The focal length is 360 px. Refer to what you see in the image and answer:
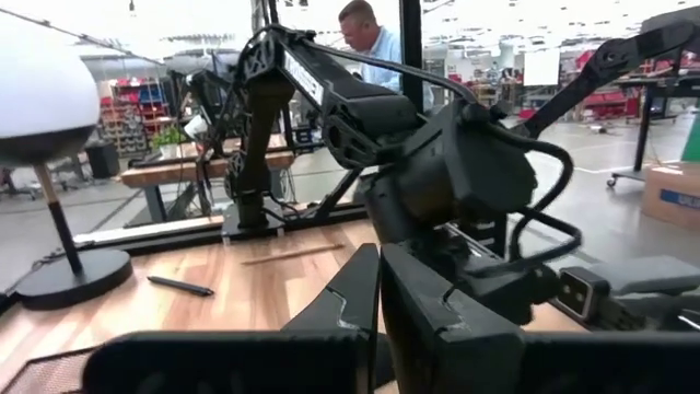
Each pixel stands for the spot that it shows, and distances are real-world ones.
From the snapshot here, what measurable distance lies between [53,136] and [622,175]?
13.900ft

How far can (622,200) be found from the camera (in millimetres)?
3137

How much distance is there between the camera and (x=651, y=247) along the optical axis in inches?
91.08

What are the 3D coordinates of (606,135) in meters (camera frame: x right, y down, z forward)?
(3.740, -0.951, 5.160)

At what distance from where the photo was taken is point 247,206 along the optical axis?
734 mm

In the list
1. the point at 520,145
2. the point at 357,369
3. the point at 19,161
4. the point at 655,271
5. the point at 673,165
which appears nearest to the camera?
the point at 357,369

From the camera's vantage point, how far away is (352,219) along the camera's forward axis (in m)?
0.783

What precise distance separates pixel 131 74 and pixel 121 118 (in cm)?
60.3

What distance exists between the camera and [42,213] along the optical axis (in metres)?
3.924

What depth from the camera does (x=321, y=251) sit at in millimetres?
646

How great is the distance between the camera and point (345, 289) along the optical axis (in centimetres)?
7.3

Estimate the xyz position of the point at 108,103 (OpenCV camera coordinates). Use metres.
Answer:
(-3.258, -1.289, 4.694)

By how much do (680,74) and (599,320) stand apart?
3.973 metres

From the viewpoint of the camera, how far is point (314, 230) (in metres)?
0.748

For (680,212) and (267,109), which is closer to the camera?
(267,109)

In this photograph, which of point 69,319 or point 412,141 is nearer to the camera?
point 412,141

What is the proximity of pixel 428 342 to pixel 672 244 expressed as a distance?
3.123m
